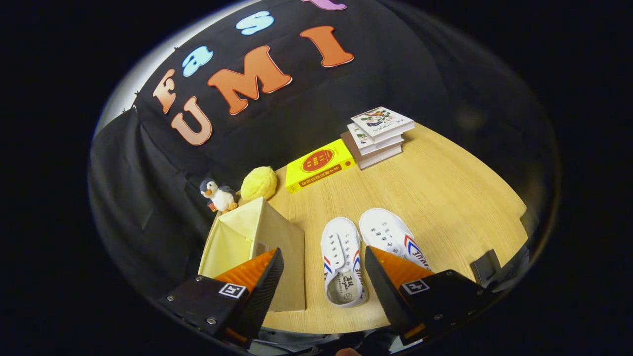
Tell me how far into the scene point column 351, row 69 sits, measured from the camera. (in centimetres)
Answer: Looks like 55.1 cm.
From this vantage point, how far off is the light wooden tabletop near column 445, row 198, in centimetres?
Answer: I'd say 29.0 cm.
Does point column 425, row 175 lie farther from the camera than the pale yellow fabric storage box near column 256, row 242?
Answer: Yes
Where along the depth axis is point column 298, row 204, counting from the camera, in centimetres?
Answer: Looks like 52.4 cm.
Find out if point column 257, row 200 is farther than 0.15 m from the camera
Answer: Yes
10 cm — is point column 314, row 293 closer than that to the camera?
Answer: No
